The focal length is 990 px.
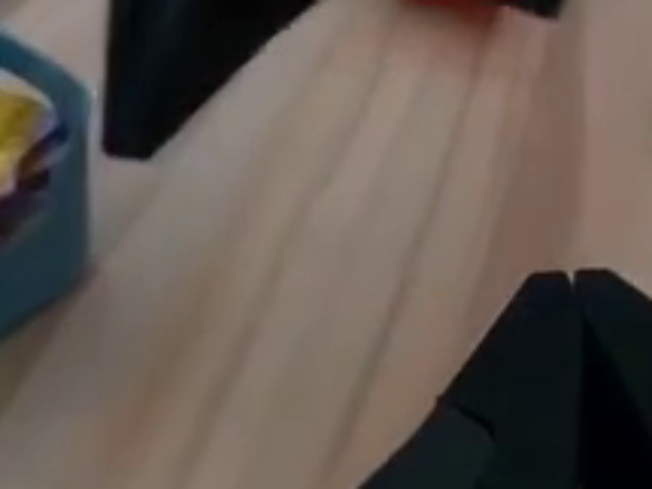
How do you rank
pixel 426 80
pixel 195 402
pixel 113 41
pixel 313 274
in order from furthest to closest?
pixel 426 80, pixel 313 274, pixel 195 402, pixel 113 41

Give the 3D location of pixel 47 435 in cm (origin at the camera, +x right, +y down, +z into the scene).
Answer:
(-7.2, 5.0, 27.9)

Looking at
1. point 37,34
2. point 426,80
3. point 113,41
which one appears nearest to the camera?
point 113,41

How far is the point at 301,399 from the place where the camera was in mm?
283

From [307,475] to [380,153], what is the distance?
136 mm

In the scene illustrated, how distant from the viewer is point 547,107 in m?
0.378

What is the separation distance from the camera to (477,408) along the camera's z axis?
2.90 inches

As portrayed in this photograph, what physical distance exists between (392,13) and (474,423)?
0.381m

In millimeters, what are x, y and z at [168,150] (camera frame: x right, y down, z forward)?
(-56, -35, 367)

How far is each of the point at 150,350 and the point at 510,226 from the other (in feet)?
0.403

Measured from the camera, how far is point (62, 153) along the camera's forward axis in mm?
290

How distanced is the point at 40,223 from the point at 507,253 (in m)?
0.143

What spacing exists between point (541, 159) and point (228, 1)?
0.497 feet

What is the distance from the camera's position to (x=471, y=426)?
71 mm

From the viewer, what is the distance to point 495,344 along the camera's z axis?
0.085 meters

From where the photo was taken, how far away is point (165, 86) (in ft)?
0.850

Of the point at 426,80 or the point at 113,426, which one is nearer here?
the point at 113,426

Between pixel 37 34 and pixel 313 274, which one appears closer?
pixel 313 274

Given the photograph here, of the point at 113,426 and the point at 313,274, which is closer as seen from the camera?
the point at 113,426

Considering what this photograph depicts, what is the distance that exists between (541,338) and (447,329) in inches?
8.41

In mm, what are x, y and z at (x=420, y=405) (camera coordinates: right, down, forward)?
(27, 44, 279)

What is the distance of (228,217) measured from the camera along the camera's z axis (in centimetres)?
33.9

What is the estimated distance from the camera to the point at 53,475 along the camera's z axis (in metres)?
0.270
